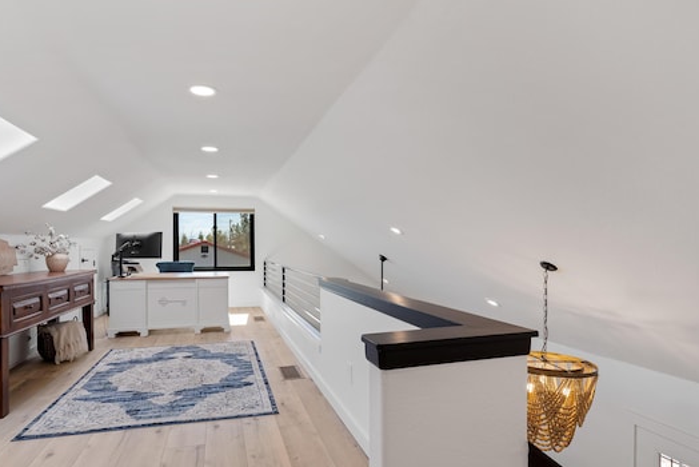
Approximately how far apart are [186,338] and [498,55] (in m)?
4.54

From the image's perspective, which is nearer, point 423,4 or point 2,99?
point 423,4

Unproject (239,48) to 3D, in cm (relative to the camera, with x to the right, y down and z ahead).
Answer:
(-52, -86, 193)

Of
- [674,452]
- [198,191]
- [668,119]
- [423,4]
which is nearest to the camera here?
[668,119]

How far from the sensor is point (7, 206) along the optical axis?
3.02 meters

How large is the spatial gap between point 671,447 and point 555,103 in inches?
112

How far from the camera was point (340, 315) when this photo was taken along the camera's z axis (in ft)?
8.19

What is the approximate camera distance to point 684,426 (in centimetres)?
286

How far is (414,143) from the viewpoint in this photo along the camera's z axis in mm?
2326

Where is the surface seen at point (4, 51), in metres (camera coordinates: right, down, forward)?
(-1.44, -0.76, 1.67)

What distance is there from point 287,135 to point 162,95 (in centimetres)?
111

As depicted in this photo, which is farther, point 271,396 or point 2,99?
point 271,396

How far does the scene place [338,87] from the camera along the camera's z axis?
7.81 feet

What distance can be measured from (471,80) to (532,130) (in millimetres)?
306

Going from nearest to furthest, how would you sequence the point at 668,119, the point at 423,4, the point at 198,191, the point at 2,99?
the point at 668,119, the point at 423,4, the point at 2,99, the point at 198,191

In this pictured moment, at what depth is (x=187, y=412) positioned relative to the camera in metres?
2.64

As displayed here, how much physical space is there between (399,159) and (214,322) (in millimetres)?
3584

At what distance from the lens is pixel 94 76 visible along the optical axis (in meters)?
2.17

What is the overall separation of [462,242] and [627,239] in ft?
4.15

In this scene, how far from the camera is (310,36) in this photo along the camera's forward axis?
6.01 ft

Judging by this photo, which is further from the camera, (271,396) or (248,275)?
(248,275)

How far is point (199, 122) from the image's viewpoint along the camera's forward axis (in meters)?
3.05

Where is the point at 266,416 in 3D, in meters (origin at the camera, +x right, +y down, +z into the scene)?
(-0.55, 1.20, 2.62)
